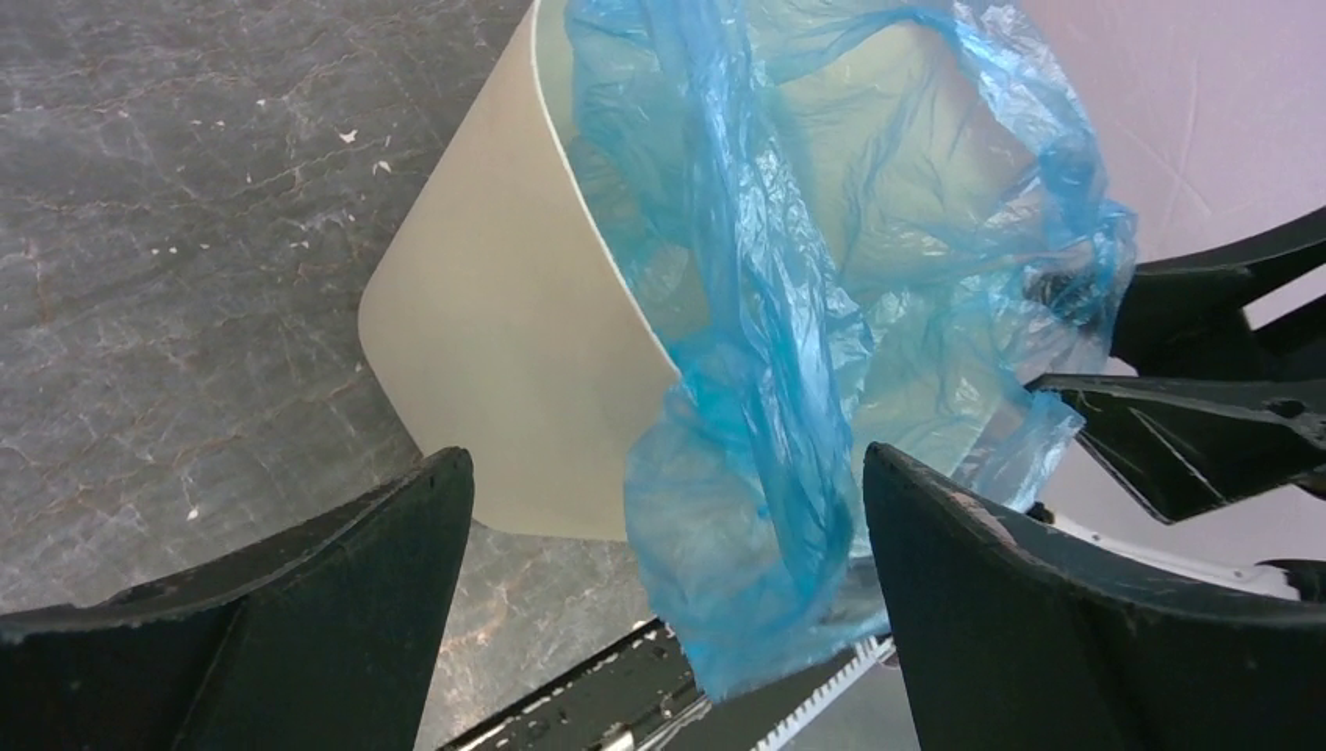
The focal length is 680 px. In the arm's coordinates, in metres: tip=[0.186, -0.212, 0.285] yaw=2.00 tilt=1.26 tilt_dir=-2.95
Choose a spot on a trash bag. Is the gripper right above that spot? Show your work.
Trash bag: at (835, 155)
Going straight down, the gripper lands at: (365, 534)
Error right in the picture ≈ 0.100 m
Error up in the picture ≈ 0.135 m
Picture right, in the arm's axes = (cos(yaw), sin(yaw)) = (cos(2.00), sin(2.00)) = (-0.416, 0.909)
Picture up, in the arm's axes = (-sin(yaw), cos(yaw)) = (-0.909, -0.416)
Move = error right · picture right + error up · picture up = 0.100 · (-0.416, 0.909) + 0.135 · (-0.909, -0.416) = (-0.164, 0.035) m
New position = tip + move = (0.186, -0.212) + (-0.164, 0.035) = (0.022, -0.177) m
Distance to move = √((-0.164)² + 0.035²) = 0.168 m
Lined up (within 0.02 m)? 0.168 ≥ 0.02, so no
